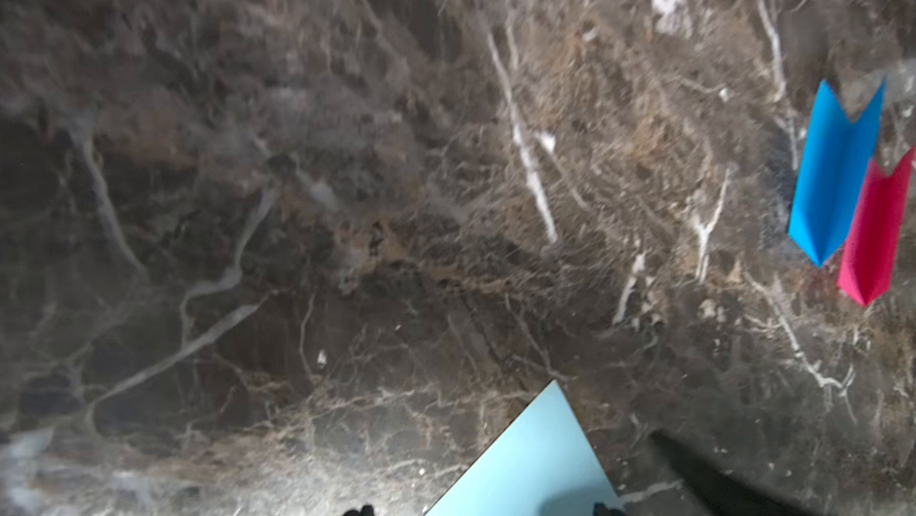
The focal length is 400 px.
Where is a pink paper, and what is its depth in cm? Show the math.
Position in the image: (875, 230)
Opposite edges: (860, 303), (884, 173)
Size in the image = √((884 − 860)² + (303 − 173)²) = 132 px
Actual size ≈ 11.5 cm
Distance = focal length × actual size ÷ size in the image = 400 × 11.5 ÷ 132 = 34.8 cm
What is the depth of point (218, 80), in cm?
11.6
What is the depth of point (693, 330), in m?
0.233
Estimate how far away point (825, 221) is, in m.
0.301
